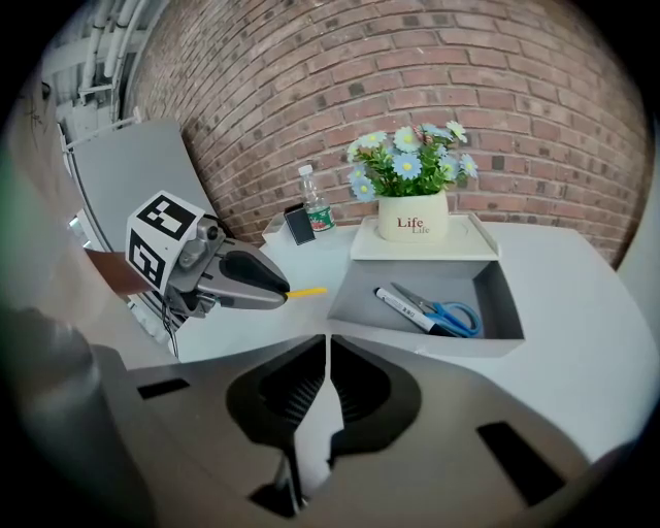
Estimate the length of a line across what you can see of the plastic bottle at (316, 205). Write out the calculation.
Real size ~ 17.0 cm
Edge pixels: (303, 166), (325, 230)
Size in the image = sqrt((325 - 303)**2 + (230 - 166)**2) = 68 px
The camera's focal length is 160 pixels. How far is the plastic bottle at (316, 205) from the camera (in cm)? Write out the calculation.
Depth = focal length * real size / size in the image = 160 * 17.0 / 68 = 40.0 cm
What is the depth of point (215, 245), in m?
0.167
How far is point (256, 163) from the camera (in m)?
0.523
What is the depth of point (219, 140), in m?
0.492
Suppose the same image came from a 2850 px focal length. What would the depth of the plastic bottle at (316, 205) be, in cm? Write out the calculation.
Depth = focal length * real size / size in the image = 2850 * 17.0 / 68 = 712.5 cm
